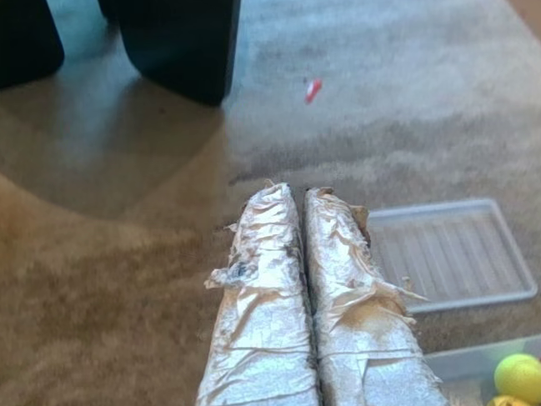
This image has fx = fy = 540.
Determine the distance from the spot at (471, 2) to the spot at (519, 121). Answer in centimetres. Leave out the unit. 39.7
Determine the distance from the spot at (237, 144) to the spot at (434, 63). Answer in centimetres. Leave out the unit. 46.6
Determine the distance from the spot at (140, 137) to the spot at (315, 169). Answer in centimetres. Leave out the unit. 33.3
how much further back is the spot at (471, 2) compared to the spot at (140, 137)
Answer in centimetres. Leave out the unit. 28.5
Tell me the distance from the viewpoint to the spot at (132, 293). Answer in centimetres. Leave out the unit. 80.1
